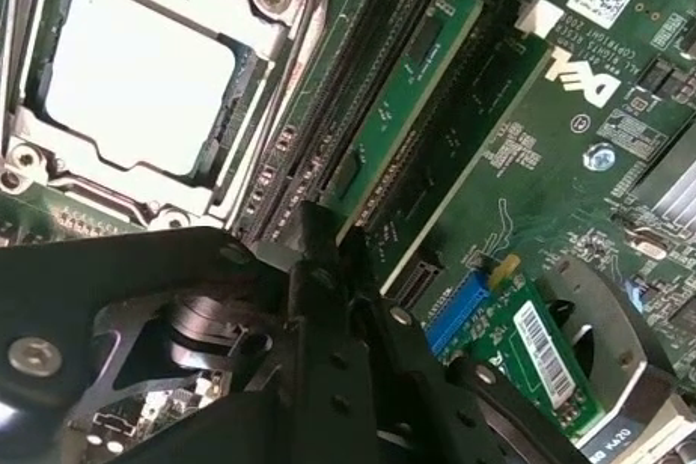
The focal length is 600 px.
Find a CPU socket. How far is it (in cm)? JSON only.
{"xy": [161, 41], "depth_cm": 14.9}
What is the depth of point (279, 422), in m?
0.08
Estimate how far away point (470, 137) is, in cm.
13.8
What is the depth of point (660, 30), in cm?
14.6
